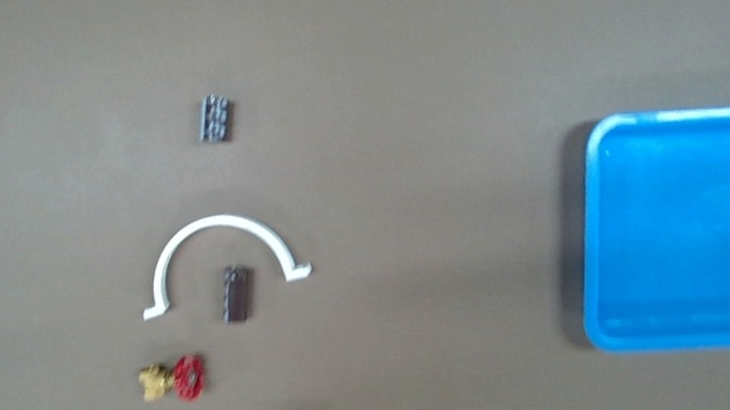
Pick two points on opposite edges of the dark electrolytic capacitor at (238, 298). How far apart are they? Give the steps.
Real span ≈ 6.3 cm
Endpoints: (238, 266), (238, 322)
Span in the image = 322 - 266 = 56 px
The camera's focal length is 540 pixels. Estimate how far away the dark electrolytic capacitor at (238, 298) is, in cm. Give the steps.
Distance from the camera = focal length * real span / span in the image = 540 * 6.3 / 56 = 60.8 cm
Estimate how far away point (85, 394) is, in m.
0.657
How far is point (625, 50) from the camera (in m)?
0.590
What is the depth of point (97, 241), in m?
0.633
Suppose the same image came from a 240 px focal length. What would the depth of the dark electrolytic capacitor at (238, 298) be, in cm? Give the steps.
Distance from the camera = focal length * real span / span in the image = 240 * 6.3 / 56 = 27.0 cm
